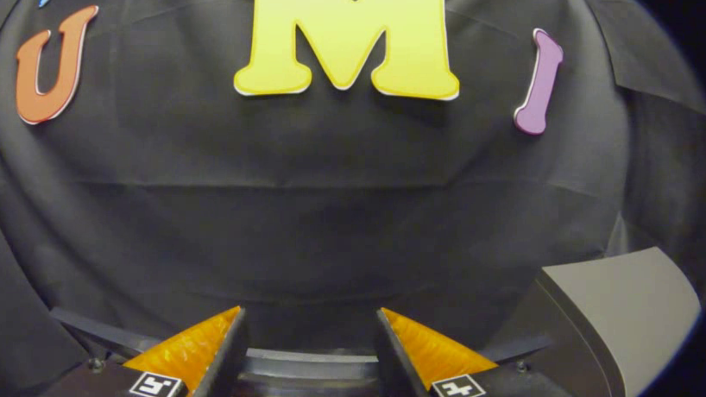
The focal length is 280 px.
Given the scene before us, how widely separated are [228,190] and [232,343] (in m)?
0.378

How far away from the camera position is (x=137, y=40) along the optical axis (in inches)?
11.07

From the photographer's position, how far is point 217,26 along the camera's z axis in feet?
1.024

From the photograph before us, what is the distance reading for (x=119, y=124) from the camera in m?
0.339

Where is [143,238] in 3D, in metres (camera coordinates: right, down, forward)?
(-0.417, 0.091, 0.437)

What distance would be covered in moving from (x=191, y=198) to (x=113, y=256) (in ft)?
0.976

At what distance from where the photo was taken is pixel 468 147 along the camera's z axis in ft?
1.582

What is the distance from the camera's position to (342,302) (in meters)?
0.574

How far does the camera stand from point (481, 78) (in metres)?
0.425

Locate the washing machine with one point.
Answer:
[311,379]

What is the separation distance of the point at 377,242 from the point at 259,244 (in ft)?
0.731

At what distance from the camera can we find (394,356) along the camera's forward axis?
0.100 m

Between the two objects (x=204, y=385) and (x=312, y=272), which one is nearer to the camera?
(x=204, y=385)

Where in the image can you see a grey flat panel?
(620, 307)

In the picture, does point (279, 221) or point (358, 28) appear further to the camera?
point (279, 221)

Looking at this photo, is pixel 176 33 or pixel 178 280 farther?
pixel 178 280

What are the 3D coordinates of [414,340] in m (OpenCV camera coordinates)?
(0.031, 0.075, 0.112)

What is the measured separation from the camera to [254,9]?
0.311m

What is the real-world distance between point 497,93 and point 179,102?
56.4 centimetres
